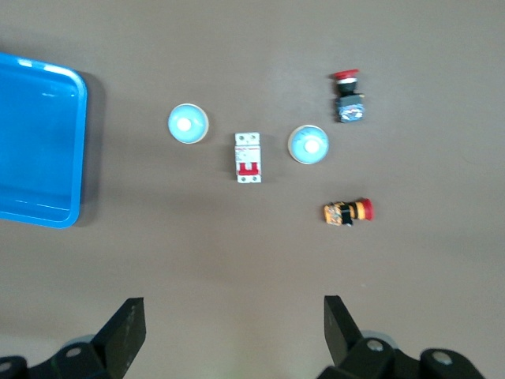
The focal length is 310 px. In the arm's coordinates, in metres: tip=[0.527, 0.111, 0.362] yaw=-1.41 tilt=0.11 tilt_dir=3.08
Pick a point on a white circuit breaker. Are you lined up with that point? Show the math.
White circuit breaker: pixel (248, 149)
Where the gripper would land: (250, 181)
Offset right in the image ≈ -0.002 m
Offset up in the image ≈ 0.052 m
Image right, in the arm's axes = (cos(yaw), sin(yaw)) = (cos(-1.41), sin(-1.41)) = (0.160, -0.987)
Image up, in the arm's axes = (-sin(yaw), cos(yaw)) = (0.987, 0.160)
Move = offset right × image right + offset up × image up = -0.002 × (0.160, -0.987) + 0.052 × (0.987, 0.160) = (0.051, 0.010) m
Target = tip + move = (0.527, 0.111) + (0.051, 0.010) = (0.578, 0.121) m
Distance to move = √(0.051² + 0.010²) = 0.052 m
Lined up (within 0.02 m)? 0.052 ≥ 0.02, so no
